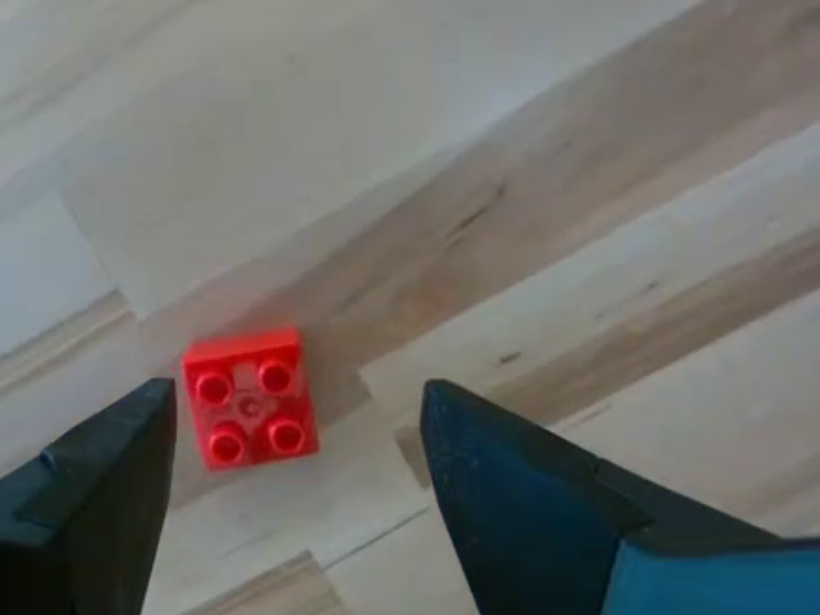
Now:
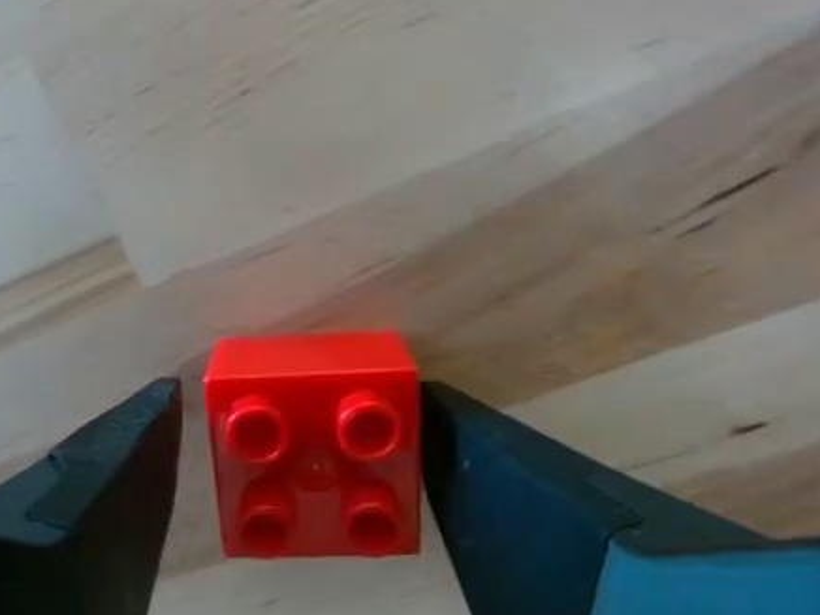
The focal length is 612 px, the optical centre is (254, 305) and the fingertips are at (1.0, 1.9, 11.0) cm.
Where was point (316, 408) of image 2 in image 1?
[246, 370]
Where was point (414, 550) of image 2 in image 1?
[316, 449]
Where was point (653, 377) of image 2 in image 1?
[448, 334]
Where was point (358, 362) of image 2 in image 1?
[268, 342]
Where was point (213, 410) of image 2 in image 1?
[189, 380]
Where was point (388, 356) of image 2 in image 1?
[285, 338]
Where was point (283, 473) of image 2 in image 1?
[234, 412]
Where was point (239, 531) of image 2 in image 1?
[211, 451]
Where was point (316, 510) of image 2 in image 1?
[254, 432]
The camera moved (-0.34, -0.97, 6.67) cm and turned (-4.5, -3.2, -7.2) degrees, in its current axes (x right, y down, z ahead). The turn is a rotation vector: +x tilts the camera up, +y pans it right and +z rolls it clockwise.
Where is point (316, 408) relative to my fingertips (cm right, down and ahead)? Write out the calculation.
Same point in image 1: (246, 370)
Lens distortion: small
Corrected for the turn = (246, 370) rotated by (4.5, 3.2, 7.2) degrees = (275, 322)
Shift in y = 322 − 408 = -86 px
Pixels from centre = 322 − 305 = 17 px
Depth = (focal length × move down − pixels from centre × move ahead) ÷ shift = (612 × (-0.97) − 17 × 6.67) ÷ (-86) = (-593.64 − 113.39) ÷ (-86) = -707.03 ÷ (-86) = 8.2 cm
Right of the camera = (x − centre x) × depth ÷ focal length = (316 − 254) × 8.2 ÷ 612 = 0.8 cm
Down from the camera = (y − centre y) × depth ÷ focal length = (408 − 305) × 8.2 ÷ 612 = 1.4 cm
From the fingertips = (right, down, depth) − fingertips = (0.8, 1.4, 8.2) − (1.0, 1.9, 11.0) = (-0.2, -0.5, -2.8) cm
Would closing now pinch that exact spot? maybe
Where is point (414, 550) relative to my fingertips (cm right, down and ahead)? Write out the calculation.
Same point in image 1: (316, 449)
Lens distortion: small
Corrected for the turn = (316, 449) rotated by (4.5, 3.2, 7.2) degrees = (334, 409)
Shift in y = 409 − 550 = -141 px
Pixels from centre = 409 − 305 = 104 px
Depth = (focal length × move down − pixels from centre × move ahead) ÷ shift = (612 × (-0.97) − 104 × 6.67) ÷ (-141) = (-593.64 − 693.68) ÷ (-141) = -1287.32 ÷ (-141) = 9.1 cm
Right of the camera = (x − centre x) × depth ÷ focal length = (414 − 254) × 9.1 ÷ 612 = 2.4 cm
Down from the camera = (y − centre y) × depth ÷ focal length = (550 − 305) × 9.1 ÷ 612 = 3.6 cm
From the fingertips = (right, down, depth) − fingertips = (2.4, 3.6, 9.1) − (1.0, 1.9, 11.0) = (1.4, 1.7, -1.9) cm
Would closing now pinch that exact spot? maybe
